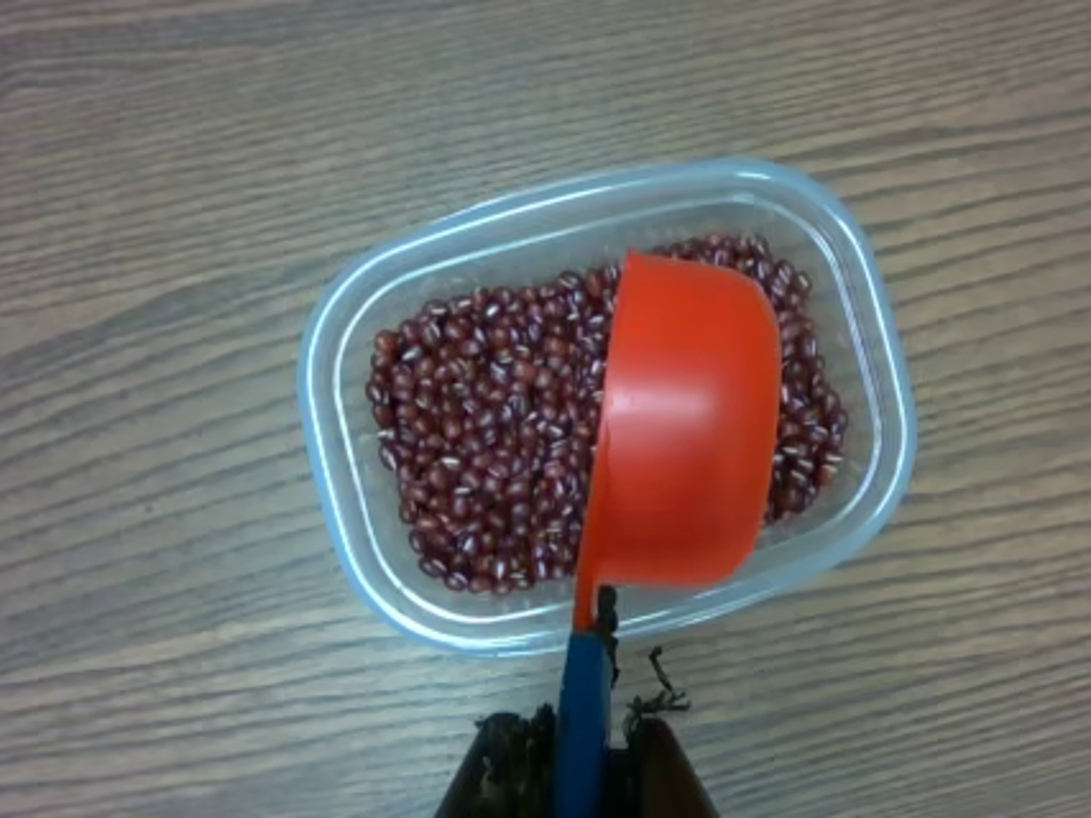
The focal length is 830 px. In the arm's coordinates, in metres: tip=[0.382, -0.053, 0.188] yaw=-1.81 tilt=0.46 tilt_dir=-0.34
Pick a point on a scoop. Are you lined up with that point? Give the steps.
Scoop: at (693, 366)
Going straight down, the gripper lands at: (580, 592)
Offset right in the image ≈ 0.016 m
Offset up in the image ≈ 0.051 m
Image right, in the arm's axes = (cos(yaw), sin(yaw)) = (cos(-1.81), sin(-1.81)) = (-0.237, -0.972)
Image up, in the arm's axes = (-sin(yaw), cos(yaw)) = (0.972, -0.237)
Move = offset right × image right + offset up × image up = 0.016 × (-0.237, -0.972) + 0.051 × (0.972, -0.237) = (0.046, -0.028) m
Target = tip + move = (0.382, -0.053) + (0.046, -0.028) = (0.428, -0.081) m
Distance to move = √(0.046² + (-0.028)²) = 0.054 m
Lined up (within 0.02 m)? 0.054 ≥ 0.02, so no
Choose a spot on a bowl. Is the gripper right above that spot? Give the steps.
Bowl: at (568, 226)
Going straight down, the gripper lands at: (580, 592)
Offset right in the image ≈ -0.004 m
Offset up in the image ≈ 0.102 m
Image right, in the arm's axes = (cos(yaw), sin(yaw)) = (cos(-1.81), sin(-1.81)) = (-0.237, -0.972)
Image up, in the arm's axes = (-sin(yaw), cos(yaw)) = (0.972, -0.237)
Move = offset right × image right + offset up × image up = -0.004 × (-0.237, -0.972) + 0.102 × (0.972, -0.237) = (0.100, -0.020) m
Target = tip + move = (0.382, -0.053) + (0.100, -0.020) = (0.482, -0.073) m
Distance to move = √(0.100² + (-0.020)²) = 0.102 m
Lined up (within 0.02 m)? 0.102 ≥ 0.02, so no
